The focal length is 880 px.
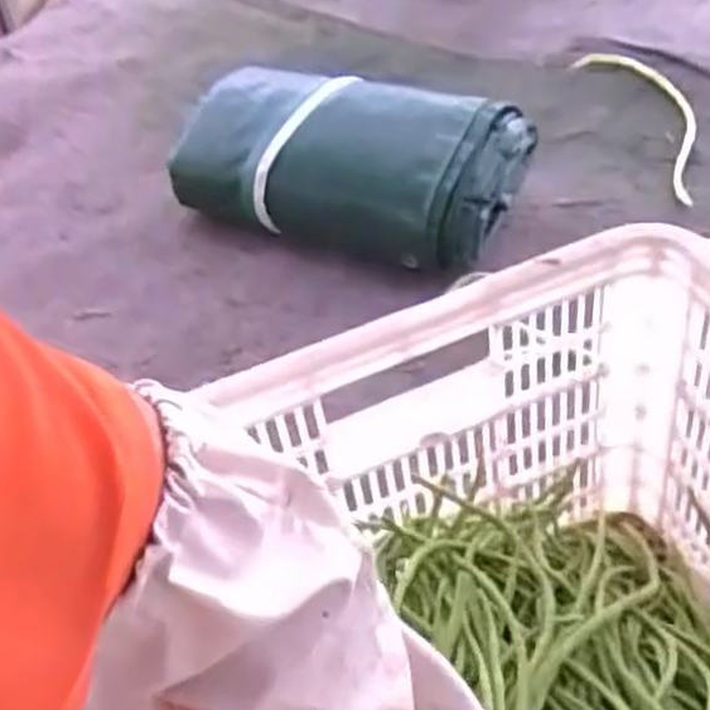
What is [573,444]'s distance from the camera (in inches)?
28.99

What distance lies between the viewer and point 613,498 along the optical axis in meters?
0.799

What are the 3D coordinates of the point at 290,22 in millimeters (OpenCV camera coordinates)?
(-121, -626, 1612)

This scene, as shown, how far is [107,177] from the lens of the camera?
1.338 m

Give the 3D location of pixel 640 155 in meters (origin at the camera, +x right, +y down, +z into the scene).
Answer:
(0.412, -0.289, 1.257)

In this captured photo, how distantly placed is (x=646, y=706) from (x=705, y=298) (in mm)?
266

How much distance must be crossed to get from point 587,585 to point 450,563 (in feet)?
0.365

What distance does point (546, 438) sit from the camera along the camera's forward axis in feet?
2.365

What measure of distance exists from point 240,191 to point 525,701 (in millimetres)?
779

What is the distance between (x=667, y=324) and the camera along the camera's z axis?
64.9cm

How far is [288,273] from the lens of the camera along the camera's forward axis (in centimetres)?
110.9

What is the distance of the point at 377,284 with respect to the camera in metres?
1.069

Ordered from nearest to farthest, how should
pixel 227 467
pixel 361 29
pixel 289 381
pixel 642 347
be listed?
pixel 227 467, pixel 289 381, pixel 642 347, pixel 361 29

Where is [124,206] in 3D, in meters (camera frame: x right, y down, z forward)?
(-0.337, -0.218, 1.275)

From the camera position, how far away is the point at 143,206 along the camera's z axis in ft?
4.138

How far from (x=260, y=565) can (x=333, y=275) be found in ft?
2.500

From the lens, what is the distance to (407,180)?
41.24 inches

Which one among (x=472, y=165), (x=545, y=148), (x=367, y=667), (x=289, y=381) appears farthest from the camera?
(x=545, y=148)

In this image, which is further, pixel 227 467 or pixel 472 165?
pixel 472 165

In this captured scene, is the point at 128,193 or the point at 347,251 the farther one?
the point at 128,193

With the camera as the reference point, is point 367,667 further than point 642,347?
No

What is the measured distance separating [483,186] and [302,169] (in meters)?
0.233

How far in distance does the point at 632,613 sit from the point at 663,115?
895 millimetres
